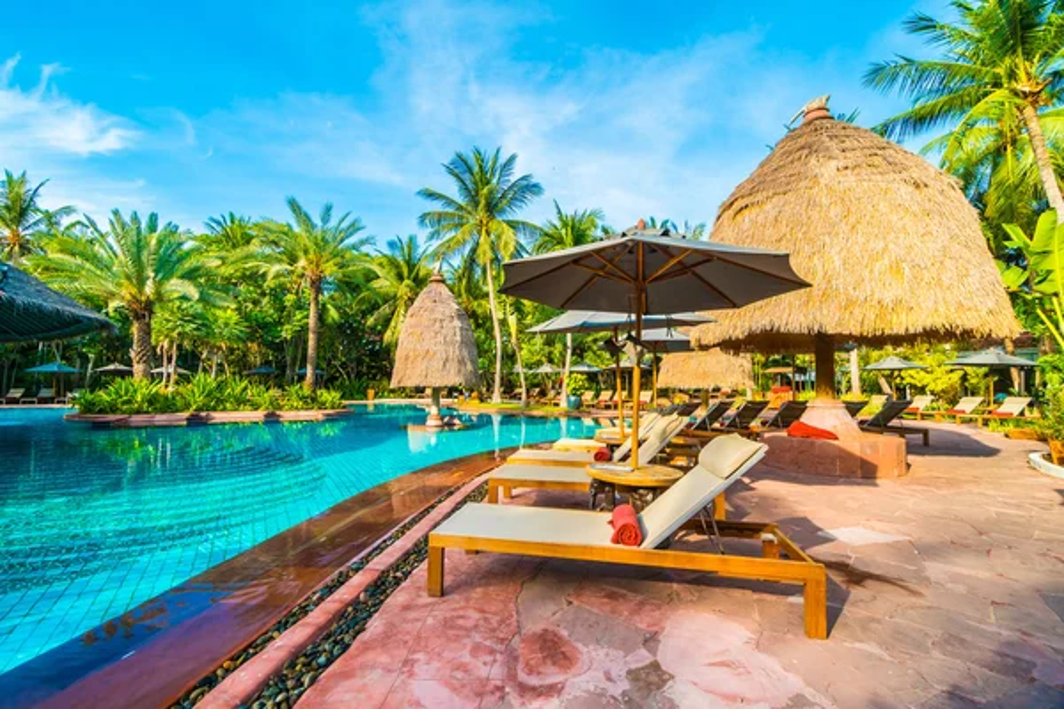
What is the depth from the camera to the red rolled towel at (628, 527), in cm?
247.3
